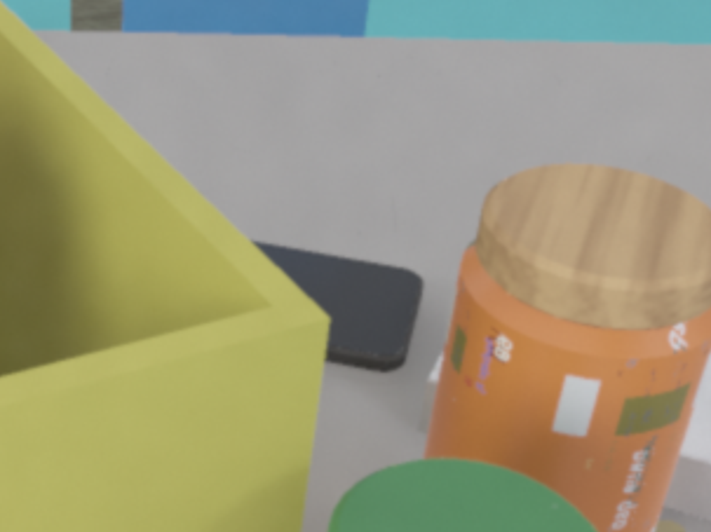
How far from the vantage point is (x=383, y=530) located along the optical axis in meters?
0.284

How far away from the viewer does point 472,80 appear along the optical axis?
32.03 inches

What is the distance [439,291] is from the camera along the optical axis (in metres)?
0.622

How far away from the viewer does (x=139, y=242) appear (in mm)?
344

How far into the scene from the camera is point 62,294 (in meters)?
0.401

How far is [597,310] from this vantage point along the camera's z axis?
354 mm

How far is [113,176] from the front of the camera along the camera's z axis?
13.75 inches
